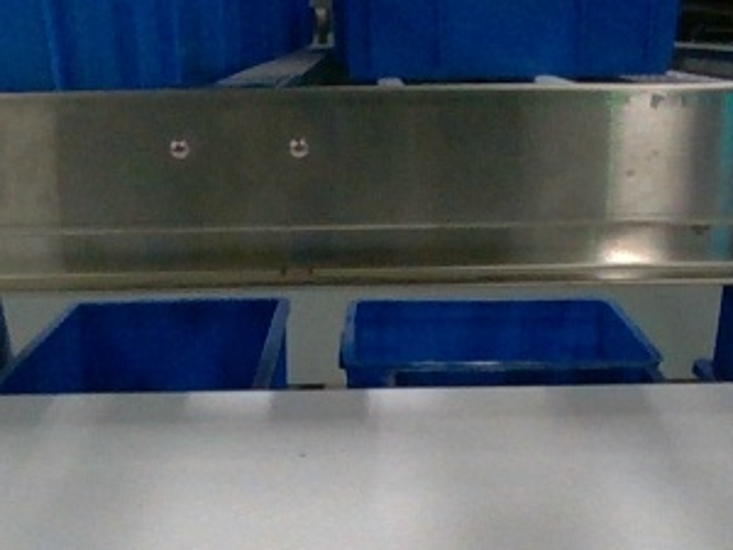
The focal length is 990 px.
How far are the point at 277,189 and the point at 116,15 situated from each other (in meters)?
0.11

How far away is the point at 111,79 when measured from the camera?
1.614ft

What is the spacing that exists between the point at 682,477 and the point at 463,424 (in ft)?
0.40

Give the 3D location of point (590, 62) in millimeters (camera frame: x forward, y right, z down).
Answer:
(960, 210, -196)

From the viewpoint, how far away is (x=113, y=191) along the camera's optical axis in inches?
19.11

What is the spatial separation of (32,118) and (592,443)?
0.32m

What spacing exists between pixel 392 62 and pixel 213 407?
49.0 cm

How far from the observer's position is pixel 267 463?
507 millimetres

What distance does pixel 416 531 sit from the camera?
1.485 feet

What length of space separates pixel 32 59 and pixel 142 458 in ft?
0.66

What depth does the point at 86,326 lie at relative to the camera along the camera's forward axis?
1455mm

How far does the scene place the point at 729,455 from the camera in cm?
50.7

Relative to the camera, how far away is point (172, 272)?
0.50 metres

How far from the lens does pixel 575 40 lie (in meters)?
0.96

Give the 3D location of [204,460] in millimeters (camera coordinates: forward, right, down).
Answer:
(510, -84, 97)

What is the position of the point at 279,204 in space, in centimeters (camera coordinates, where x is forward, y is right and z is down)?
(49.2, -4.1, -3.3)

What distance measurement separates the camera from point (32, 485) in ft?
1.62

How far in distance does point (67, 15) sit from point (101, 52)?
0.02 metres
